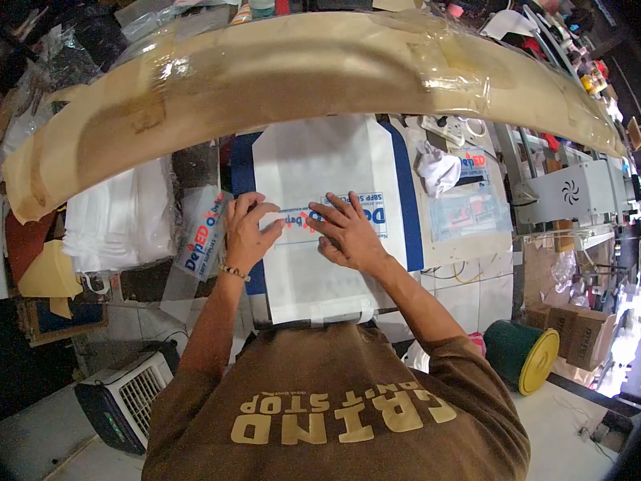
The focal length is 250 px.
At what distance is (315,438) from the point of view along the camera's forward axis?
18.2 cm

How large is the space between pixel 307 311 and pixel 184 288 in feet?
1.139

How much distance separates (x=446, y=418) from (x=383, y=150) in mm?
476

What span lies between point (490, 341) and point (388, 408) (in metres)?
1.676

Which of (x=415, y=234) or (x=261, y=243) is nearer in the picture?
(x=261, y=243)

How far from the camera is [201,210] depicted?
0.588m

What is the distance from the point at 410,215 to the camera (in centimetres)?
50.1

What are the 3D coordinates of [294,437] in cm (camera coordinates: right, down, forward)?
(-2.3, 19.2, 18.4)

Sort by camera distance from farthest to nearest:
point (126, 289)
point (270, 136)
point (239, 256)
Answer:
point (126, 289) > point (270, 136) > point (239, 256)

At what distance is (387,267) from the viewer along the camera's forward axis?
1.426ft

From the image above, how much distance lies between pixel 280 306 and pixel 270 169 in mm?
275

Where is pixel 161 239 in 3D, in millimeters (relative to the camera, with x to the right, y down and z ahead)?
(-388, -2, 514)

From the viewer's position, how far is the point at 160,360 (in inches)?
37.75

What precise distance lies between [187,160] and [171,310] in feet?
1.387

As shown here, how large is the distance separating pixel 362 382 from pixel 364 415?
2.54 inches

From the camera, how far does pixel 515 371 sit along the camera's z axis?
107.2cm

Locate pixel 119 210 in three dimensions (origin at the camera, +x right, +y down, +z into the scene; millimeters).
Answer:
(-444, -67, 409)

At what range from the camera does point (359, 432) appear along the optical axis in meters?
0.188

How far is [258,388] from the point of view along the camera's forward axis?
27.6cm

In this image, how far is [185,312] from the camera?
572 millimetres

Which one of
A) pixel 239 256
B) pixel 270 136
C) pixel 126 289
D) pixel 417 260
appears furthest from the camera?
pixel 126 289

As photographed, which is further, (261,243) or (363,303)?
(363,303)
